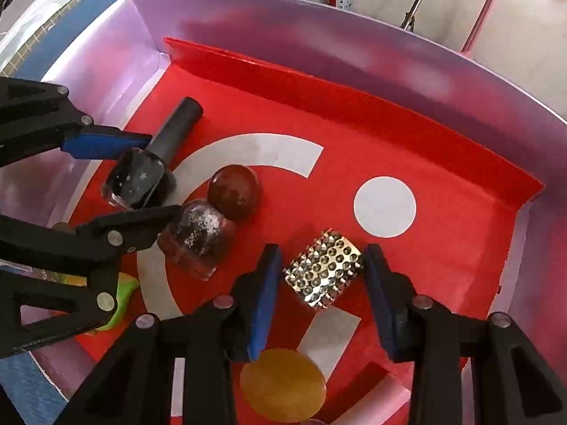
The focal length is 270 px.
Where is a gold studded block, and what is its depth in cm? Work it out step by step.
Location: (329, 263)
Edge pixels: (299, 296), (350, 242)
Apparent size = √((350 - 299)² + (296 - 242)²) = 74 px
Actual size ≈ 3.1 cm
Distance = focal length · actual size / apparent size = 270 · 3.1 / 74 = 11.3 cm
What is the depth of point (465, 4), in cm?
85.7
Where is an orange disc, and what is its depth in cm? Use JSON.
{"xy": [282, 385], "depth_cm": 9.1}
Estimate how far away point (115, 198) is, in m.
0.11
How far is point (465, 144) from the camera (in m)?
0.12
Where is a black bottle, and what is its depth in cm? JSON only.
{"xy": [140, 180], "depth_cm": 11.7}
